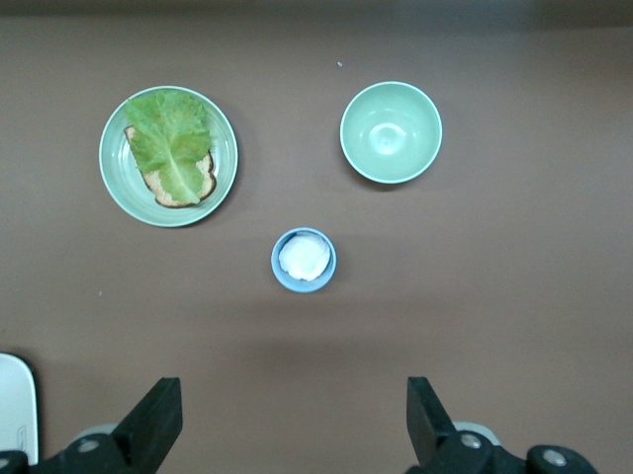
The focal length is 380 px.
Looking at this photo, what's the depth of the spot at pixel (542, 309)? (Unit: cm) Maybe 56.8 cm.
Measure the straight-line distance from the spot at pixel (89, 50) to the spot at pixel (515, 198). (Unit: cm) I get 66.9 cm.
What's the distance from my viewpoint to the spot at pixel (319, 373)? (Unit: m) It's about 0.579 m away.
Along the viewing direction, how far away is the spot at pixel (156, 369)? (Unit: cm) I'd say 58.3 cm.
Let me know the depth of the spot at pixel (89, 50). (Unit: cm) The camera is 56.4 cm from the spot at pixel (89, 50).
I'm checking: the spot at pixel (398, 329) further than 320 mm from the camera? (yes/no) Yes.
